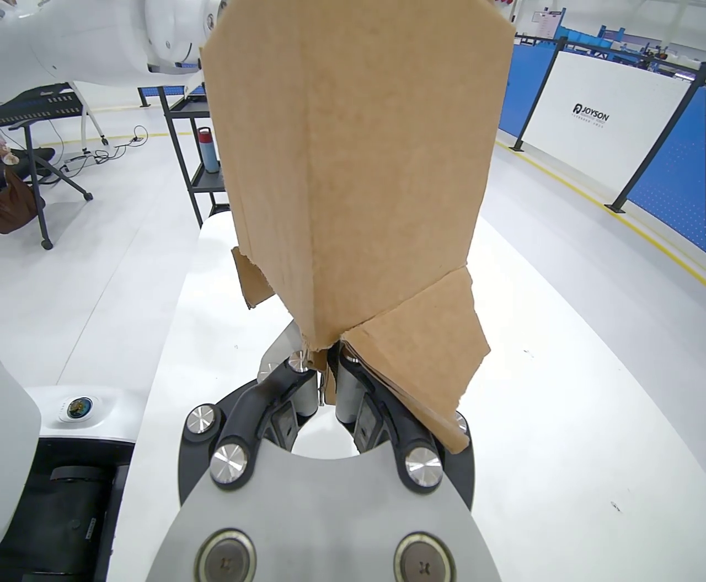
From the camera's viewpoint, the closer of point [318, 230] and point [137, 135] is point [318, 230].
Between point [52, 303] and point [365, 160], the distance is 158.1 centimetres.
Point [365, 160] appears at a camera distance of 5.3 centimetres.
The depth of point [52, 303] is 109.0 centimetres.
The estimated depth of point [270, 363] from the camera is 8.8 centimetres.
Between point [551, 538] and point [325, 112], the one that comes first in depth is point [325, 112].
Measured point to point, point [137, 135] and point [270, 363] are 332.7 centimetres apart.
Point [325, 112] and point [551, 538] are 35.4 centimetres apart.
